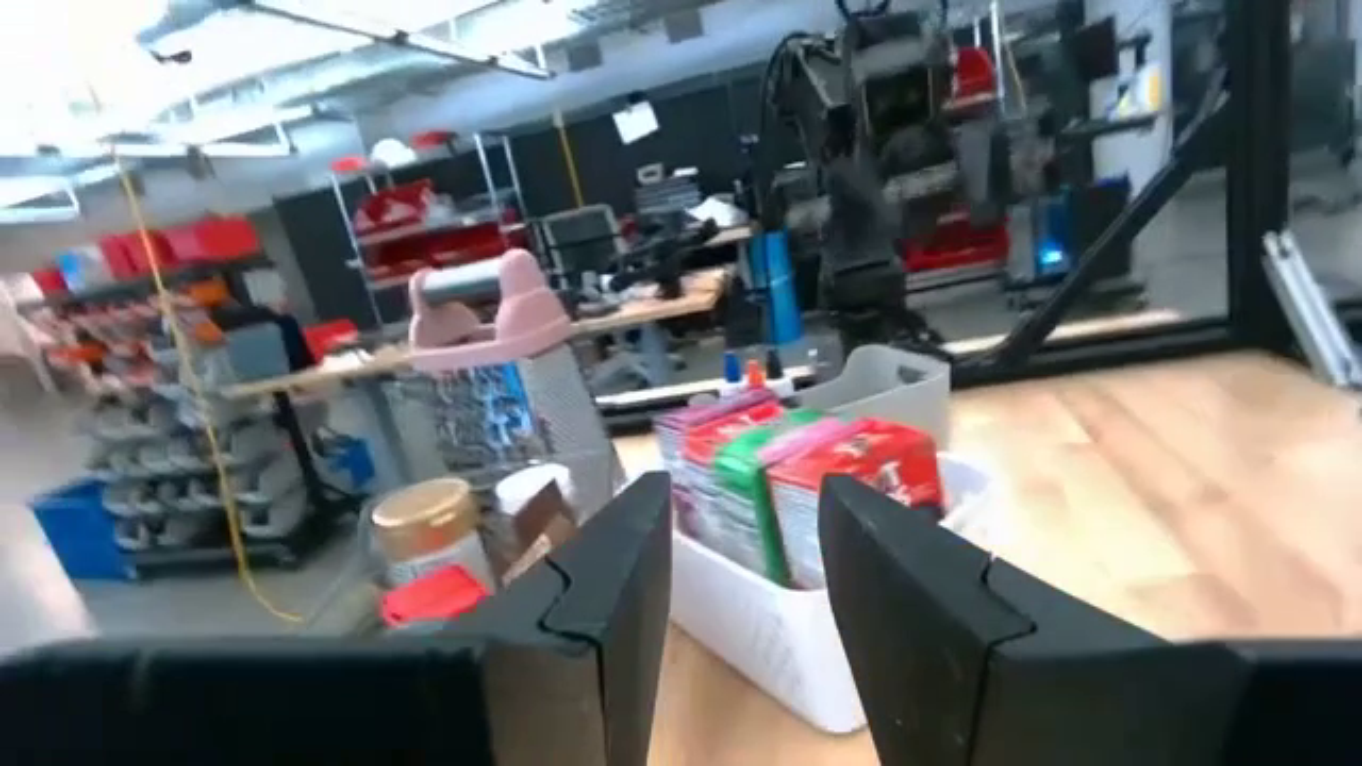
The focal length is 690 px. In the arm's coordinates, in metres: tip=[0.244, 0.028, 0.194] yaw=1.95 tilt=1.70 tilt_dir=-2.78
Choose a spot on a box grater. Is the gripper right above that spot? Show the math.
Box grater: at (499, 320)
Spot straight below the gripper: below the image
Gap right in the image ≈ -0.140 m
Gap up in the image ≈ 0.360 m
Image right, in the arm's axes = (cos(yaw), sin(yaw)) = (cos(1.95), sin(1.95)) = (-0.370, 0.929)
Image up, in the arm's axes = (-sin(yaw), cos(yaw)) = (-0.929, -0.370)
Move = gap right · image right + gap up · image up = -0.140 · (-0.370, 0.929) + 0.360 · (-0.929, -0.370) = (-0.283, -0.263) m
Target = tip + move = (0.244, 0.028) + (-0.283, -0.263) = (-0.039, -0.235) m
Distance to move = √((-0.283)² + (-0.263)²) = 0.386 m
Lined up (within 0.02 m)? 0.386 ≥ 0.02, so no
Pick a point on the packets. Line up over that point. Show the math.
Packets: at (801, 490)
Spot straight below the gripper: below the image
Gap right in the image ≈ 0.028 m
Gap up in the image ≈ 0.189 m
Image right, in the arm's axes = (cos(yaw), sin(yaw)) = (cos(1.95), sin(1.95)) = (-0.370, 0.929)
Image up, in the arm's axes = (-sin(yaw), cos(yaw)) = (-0.929, -0.370)
Move = gap right · image right + gap up · image up = 0.028 · (-0.370, 0.929) + 0.189 · (-0.929, -0.370) = (-0.186, -0.044) m
Target = tip + move = (0.244, 0.028) + (-0.186, -0.044) = (0.058, -0.016) m
Distance to move = √((-0.186)² + (-0.044)²) = 0.191 m
Already lined up (within 0.02 m)? 0.191 ≥ 0.02, so no
